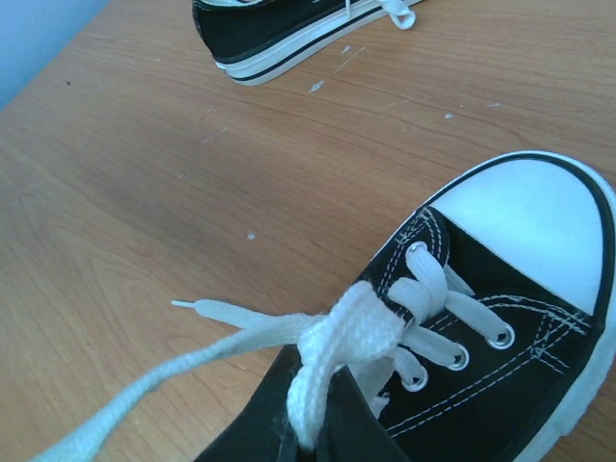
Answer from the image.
(1) Slicing the image top to bottom at a point between the shoe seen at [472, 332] and the knot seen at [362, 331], would the shoe be in the left or right half?
Solution: Right
(2) Would pushing the knot to the left, as seen from the camera, move it toward the shoe?
Solution: No
(3) Suppose a leash fixed at the camera lets a toy go as far as the shoe at most. Could the toy get to the knot?
Solution: Yes
(4) By the rule that equal-sized things look smaller with distance, which of two equal-sized objects at these positions would seem smallest, the shoe or the knot?
Solution: The shoe
